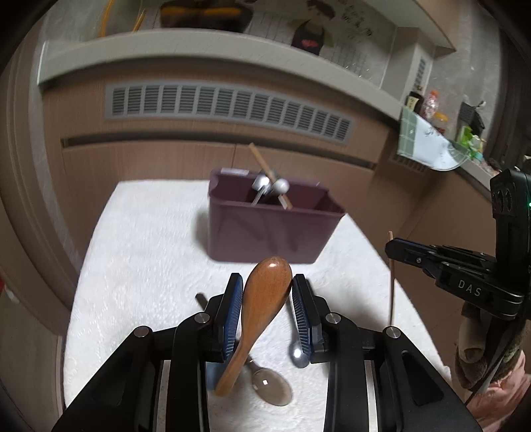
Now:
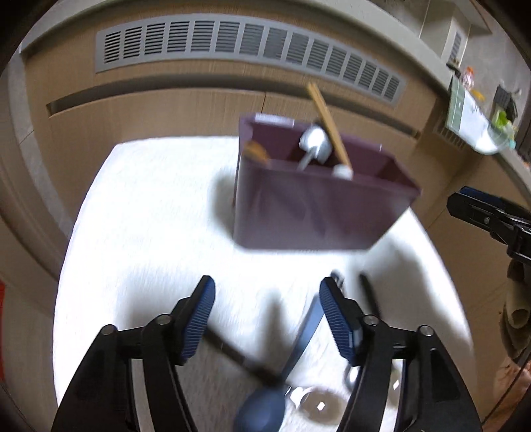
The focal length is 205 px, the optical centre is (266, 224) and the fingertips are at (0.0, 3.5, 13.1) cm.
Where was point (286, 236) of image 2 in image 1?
[245, 252]
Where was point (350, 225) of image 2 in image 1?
[296, 244]
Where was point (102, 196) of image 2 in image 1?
[112, 223]
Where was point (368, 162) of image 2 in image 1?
[308, 197]
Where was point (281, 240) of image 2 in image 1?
[241, 255]
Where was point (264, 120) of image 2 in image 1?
[226, 172]
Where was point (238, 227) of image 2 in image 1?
[210, 247]
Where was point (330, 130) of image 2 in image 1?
[272, 177]
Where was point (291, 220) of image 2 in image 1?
[252, 241]
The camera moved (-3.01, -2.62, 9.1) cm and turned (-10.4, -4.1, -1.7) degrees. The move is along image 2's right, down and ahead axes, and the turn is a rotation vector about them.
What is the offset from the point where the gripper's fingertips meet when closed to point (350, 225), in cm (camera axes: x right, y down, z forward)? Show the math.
Same point in image 1: (296, 244)
Lens distortion: too large to triangulate
Estimated depth ≈ 18.6 cm
Right of the camera ≈ 8.1 cm
Down from the camera ≈ 0.1 cm
From the fingertips = (right, down, depth) − fingertips = (8.1, 0.1, 18.6) − (0.0, 3.5, 13.1) = (8.1, -3.4, 5.5) cm
Between the fingers? no
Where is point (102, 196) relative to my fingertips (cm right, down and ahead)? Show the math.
Same point in image 1: (112, 223)
Lens distortion: large, but it mostly cancels out here
Without the rotation = (112, 223) rotated by (10.4, 4.1, 1.7) degrees = (132, 182)
Parallax in x = 132 − 102 = 30 px
Pixels from centre = 132 − 266 = -134 px
Depth = (focal length × move right − pixels from centre × move ahead) / parallax = (205 × (-3.01) − (-134) × 9.1) / 30 = (-617.05 − (-1219.4)) / 30 = 602.35 / 30 = 20.1 cm
Right of the camera ≈ -21.2 cm
Down from the camera ≈ -3.6 cm
From the fingertips = (right, down, depth) − fingertips = (-21.2, -3.6, 20.1) − (0.0, 3.5, 13.1) = (-21.2, -7.1, 7.0) cm
Between the fingers? no
